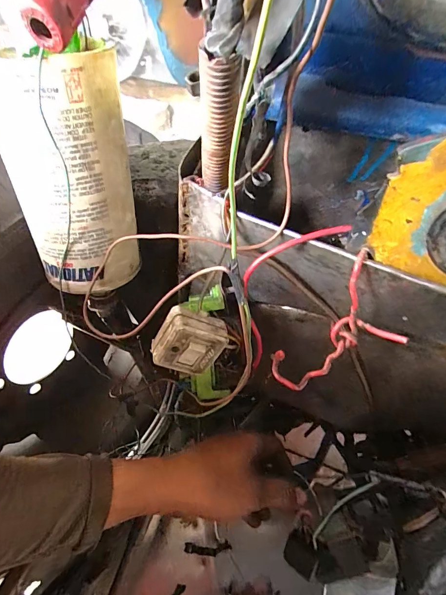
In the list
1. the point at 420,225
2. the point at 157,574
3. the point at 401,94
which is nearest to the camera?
the point at 420,225

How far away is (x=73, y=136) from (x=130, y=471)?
0.787 ft

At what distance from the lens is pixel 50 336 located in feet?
1.870

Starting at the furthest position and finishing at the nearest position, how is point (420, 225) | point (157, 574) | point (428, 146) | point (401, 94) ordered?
point (157, 574)
point (401, 94)
point (420, 225)
point (428, 146)

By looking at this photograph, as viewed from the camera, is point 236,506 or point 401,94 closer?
point 401,94

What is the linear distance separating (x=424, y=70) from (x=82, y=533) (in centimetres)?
37.5

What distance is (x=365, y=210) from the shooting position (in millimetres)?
210

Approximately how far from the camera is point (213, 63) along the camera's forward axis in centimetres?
15.7

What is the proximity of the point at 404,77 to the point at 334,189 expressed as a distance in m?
0.109

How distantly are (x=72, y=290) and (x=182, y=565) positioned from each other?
2.072 feet

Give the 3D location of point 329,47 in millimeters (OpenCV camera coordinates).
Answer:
(64, -154, 228)

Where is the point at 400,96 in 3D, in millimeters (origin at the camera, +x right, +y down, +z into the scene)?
(107, -123, 230)

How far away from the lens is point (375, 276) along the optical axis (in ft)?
0.756

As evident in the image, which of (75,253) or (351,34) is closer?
(351,34)

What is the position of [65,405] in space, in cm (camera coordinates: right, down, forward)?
(-30.0, 20.7, 61.3)

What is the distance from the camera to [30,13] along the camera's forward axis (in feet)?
0.485

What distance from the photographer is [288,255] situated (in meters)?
0.253

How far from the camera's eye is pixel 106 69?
204 mm

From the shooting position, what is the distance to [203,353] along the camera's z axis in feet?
0.852

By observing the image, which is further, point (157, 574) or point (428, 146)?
point (157, 574)

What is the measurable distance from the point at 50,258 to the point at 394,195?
0.237 meters

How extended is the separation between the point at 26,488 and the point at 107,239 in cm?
18.9

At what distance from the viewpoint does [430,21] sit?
20.3cm
